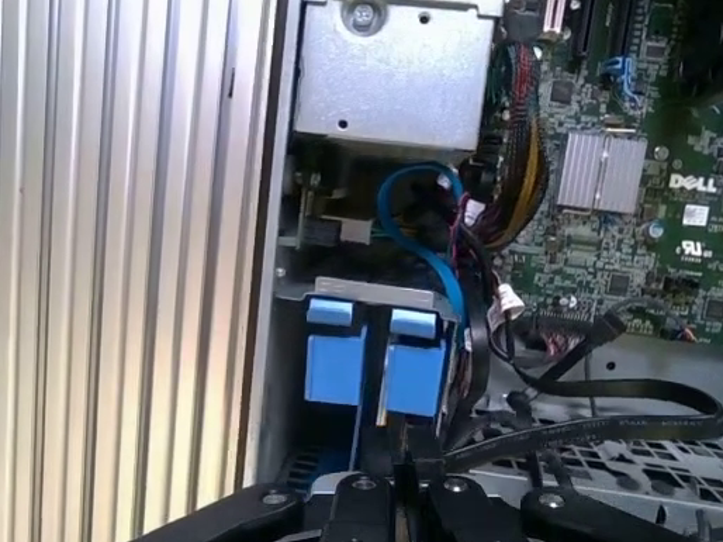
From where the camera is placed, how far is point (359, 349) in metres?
0.208

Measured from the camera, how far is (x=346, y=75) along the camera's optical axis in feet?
0.610

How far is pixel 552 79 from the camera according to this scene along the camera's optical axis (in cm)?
31.7

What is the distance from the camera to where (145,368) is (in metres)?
0.380

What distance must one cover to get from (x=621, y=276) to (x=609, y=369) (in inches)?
2.49

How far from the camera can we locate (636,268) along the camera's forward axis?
1.078ft

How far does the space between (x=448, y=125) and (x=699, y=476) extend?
24.3 centimetres

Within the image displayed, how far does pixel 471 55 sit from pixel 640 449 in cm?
25.4

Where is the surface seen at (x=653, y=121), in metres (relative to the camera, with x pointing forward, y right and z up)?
(0.316, 0.165, 0.084)

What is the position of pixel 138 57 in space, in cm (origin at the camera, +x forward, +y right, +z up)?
(35.4, -14.3, 13.8)

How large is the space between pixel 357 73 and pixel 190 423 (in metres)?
0.286

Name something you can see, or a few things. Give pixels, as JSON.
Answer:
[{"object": "flat black wire", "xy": [591, 428]}]

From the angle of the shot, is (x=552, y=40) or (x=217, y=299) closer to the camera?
(x=552, y=40)

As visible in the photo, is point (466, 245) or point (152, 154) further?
point (152, 154)

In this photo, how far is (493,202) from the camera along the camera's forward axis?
277 millimetres

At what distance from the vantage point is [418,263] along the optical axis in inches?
9.97

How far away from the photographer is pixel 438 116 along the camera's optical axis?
18.6cm

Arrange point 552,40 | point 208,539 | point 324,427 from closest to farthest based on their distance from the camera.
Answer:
point 208,539
point 552,40
point 324,427
